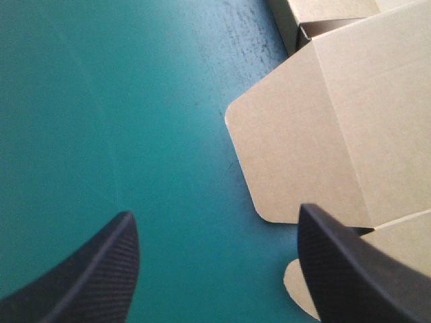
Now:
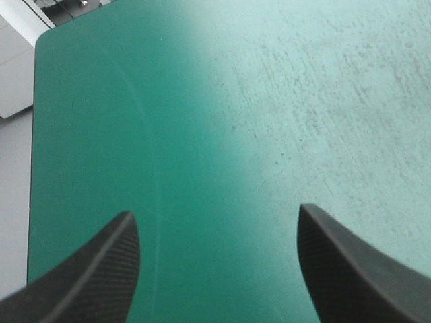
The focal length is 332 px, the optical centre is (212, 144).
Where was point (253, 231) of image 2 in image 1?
[221, 220]
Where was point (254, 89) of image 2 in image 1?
[217, 57]
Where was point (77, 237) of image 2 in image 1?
[34, 231]
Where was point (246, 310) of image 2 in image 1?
[216, 300]
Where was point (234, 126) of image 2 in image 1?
[197, 103]
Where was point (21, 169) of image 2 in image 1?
out of view
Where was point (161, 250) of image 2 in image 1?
hidden
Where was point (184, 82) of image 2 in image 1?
[137, 48]
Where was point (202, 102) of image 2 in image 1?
[159, 73]
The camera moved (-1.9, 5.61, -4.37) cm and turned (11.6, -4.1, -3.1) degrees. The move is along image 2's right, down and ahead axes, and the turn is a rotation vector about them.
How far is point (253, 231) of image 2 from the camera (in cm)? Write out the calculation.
In image 1: (221, 220)
Lens distortion: small
Without the rotation = (221, 220) rotated by (-11.6, 4.1, 3.1) degrees = (240, 297)
Parallax in y = 297 - 231 = 66 px
Pixels from centre = 297 - 144 = 153 px
Depth = (focal length * move down - pixels from centre * move ahead) / parallax = (332 * 5.61 - 153 * (-4.37)) / 66 = (1862.52 - (-668.61)) / 66 = 2531.13 / 66 = 38.4 cm
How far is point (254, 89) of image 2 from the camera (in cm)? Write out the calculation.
In image 1: (217, 57)
Lens distortion: small
Without the rotation = (217, 57) rotated by (-11.6, 4.1, 3.1) degrees = (243, 127)
Parallax in y = 127 - 89 = 38 px
Pixels from centre = 127 - 144 = -17 px
Depth = (focal length * move down - pixels from centre * move ahead) / parallax = (332 * 5.61 - (-17) * (-4.37)) / 38 = (1862.52 - 74.29) / 38 = 1788.23 / 38 = 47.1 cm
